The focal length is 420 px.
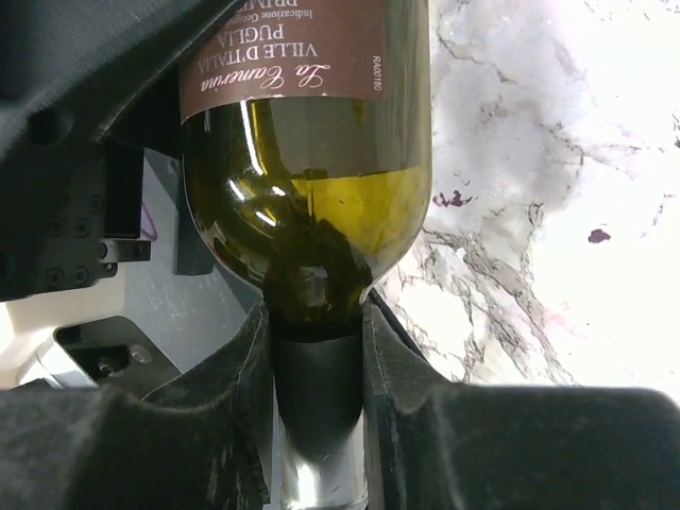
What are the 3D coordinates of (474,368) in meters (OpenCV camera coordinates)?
(0.088, 0.074, 0.279)

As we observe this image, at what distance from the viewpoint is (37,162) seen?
0.289 ft

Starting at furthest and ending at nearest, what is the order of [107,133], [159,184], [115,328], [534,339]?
[159,184], [534,339], [115,328], [107,133]

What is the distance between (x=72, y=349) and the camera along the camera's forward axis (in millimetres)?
147

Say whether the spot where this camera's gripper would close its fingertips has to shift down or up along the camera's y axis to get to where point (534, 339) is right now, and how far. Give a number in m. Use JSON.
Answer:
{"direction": "down", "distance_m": 0.029}

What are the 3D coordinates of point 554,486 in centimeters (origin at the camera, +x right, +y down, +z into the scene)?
(1.5, 1.6, 2.9)

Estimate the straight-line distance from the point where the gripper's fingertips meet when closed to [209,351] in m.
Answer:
0.376

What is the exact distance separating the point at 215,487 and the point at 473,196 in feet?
0.730

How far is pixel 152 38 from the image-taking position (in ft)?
0.278

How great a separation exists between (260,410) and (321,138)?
6.2 centimetres

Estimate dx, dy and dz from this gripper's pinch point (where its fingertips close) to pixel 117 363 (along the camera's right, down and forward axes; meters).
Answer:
(-0.082, 0.022, 0.011)

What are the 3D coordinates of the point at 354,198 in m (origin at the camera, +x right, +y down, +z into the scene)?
(0.003, -0.015, 0.105)

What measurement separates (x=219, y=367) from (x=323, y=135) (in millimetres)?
57

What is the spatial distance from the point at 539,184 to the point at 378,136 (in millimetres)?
157

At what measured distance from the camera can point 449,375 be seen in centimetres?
29.1

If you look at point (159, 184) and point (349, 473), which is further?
point (159, 184)

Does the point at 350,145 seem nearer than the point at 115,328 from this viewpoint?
Yes

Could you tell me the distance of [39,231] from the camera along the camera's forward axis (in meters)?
0.096

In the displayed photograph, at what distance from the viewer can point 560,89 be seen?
0.208m

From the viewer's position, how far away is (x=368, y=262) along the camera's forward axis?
0.381ft

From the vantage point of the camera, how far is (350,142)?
100mm

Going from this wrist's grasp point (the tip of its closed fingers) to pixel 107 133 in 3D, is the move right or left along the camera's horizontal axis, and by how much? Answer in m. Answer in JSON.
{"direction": "left", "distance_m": 0.050}

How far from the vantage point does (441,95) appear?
0.246m

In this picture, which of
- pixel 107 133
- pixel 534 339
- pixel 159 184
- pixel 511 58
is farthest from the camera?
pixel 159 184

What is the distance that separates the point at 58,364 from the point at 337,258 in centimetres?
10.8

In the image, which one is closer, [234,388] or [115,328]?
[234,388]

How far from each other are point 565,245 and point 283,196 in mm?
183
